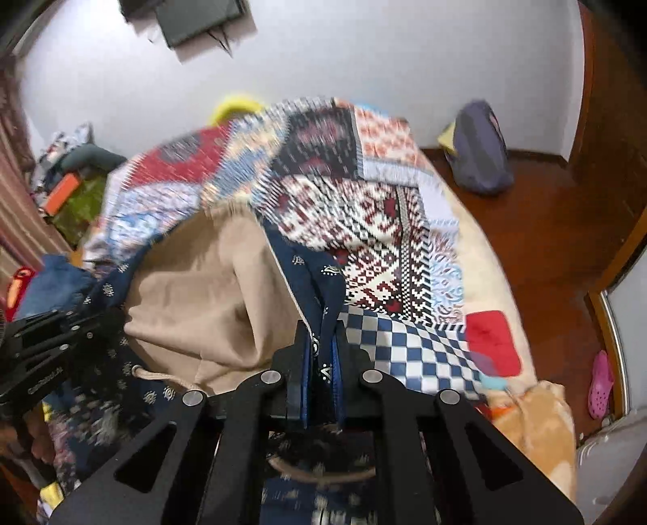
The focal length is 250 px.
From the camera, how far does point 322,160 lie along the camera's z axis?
0.362 meters

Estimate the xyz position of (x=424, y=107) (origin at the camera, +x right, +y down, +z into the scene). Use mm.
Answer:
(554, -815, 991)

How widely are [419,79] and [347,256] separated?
1.143 m

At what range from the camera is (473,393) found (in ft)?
0.571

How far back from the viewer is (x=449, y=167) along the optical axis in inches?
43.48

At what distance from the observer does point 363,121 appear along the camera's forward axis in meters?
0.436

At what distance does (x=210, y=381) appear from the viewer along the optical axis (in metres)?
0.122

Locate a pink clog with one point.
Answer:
(600,383)

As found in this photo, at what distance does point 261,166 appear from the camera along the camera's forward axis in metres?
0.391

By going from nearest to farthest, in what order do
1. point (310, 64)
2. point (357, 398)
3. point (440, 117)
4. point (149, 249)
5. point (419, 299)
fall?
point (357, 398) → point (149, 249) → point (419, 299) → point (310, 64) → point (440, 117)

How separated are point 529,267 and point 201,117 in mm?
1704

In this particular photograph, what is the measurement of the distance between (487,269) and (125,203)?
695 millimetres

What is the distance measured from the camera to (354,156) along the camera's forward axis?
1.204 feet

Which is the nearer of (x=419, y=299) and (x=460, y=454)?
(x=460, y=454)

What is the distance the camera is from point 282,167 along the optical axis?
1.196 feet

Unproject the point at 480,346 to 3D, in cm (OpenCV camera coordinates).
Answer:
(19.3, 9.3, 23.5)

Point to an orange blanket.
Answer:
(538,424)

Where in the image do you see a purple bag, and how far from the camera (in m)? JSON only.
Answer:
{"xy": [481, 149], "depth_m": 0.874}

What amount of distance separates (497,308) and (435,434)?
0.296 meters

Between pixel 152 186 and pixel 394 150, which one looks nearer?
pixel 394 150

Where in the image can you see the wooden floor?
[546, 242]
